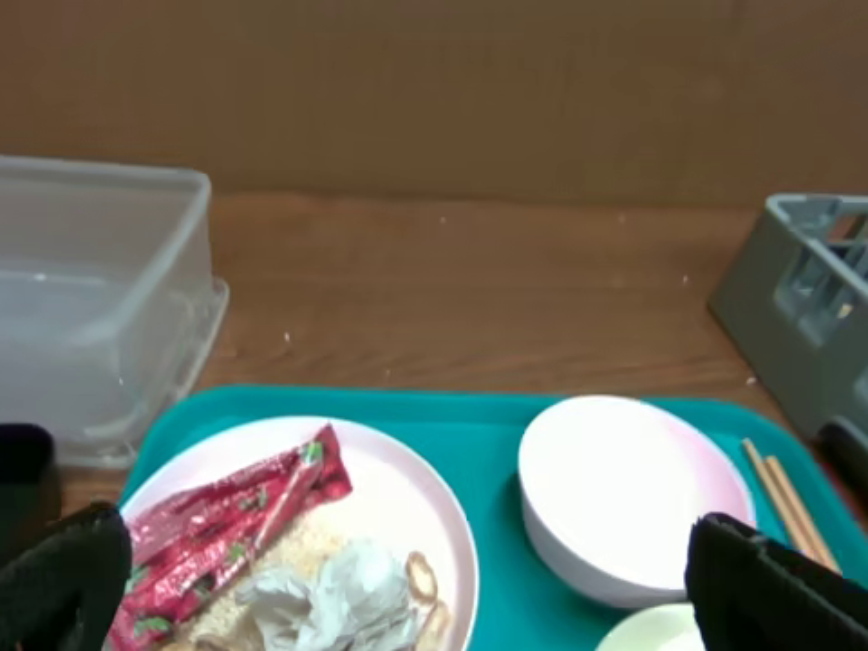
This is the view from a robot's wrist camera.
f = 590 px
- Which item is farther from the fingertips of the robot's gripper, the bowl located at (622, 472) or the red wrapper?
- The bowl.
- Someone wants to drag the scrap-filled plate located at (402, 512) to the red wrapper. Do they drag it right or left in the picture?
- Left.
